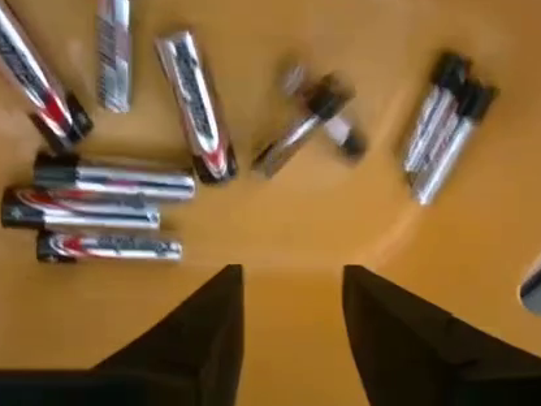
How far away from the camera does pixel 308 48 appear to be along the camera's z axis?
133 millimetres

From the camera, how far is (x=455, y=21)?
0.138m

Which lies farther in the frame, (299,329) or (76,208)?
(299,329)

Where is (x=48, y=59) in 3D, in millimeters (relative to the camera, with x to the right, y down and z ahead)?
(-62, -40, 116)

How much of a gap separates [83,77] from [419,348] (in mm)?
113

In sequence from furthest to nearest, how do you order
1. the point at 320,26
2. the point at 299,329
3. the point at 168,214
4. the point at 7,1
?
the point at 299,329, the point at 168,214, the point at 320,26, the point at 7,1

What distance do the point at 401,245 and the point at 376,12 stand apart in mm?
98

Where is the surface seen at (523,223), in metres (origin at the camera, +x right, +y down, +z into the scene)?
(0.087, 0.007, 0.147)

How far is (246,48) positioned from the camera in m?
0.128

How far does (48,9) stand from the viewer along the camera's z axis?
0.361 feet

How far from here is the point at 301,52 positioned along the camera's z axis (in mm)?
133

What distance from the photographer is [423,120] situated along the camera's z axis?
0.501ft

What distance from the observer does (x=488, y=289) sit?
0.156 metres

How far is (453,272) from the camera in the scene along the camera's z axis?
168 millimetres

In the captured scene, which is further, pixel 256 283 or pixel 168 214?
pixel 256 283

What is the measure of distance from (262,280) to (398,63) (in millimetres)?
97

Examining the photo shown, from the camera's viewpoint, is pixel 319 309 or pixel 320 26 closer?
pixel 320 26

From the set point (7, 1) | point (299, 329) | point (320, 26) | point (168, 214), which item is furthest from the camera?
point (299, 329)

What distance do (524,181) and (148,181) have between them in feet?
0.414

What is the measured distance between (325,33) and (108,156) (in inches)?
3.11

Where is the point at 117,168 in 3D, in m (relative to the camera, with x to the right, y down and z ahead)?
(-0.048, -0.011, 0.131)

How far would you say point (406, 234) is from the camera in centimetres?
18.4

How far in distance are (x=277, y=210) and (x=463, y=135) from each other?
72 mm
